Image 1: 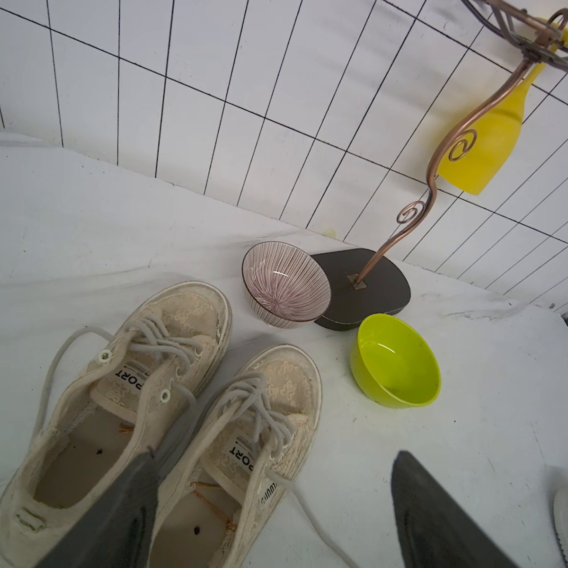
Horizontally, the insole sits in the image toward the left.
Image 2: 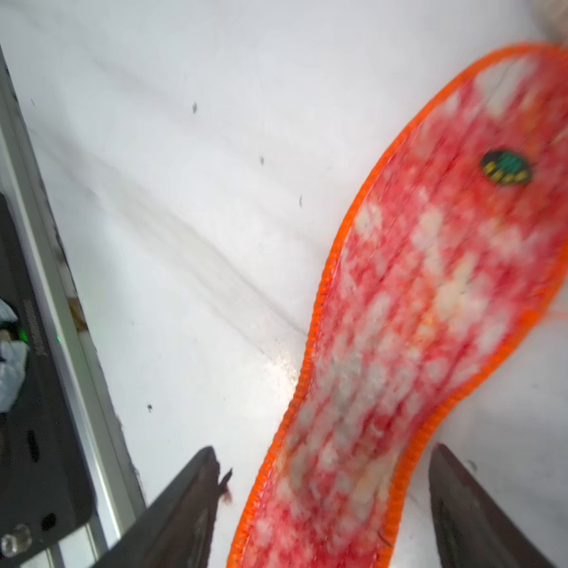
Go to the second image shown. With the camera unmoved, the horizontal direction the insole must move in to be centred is left.
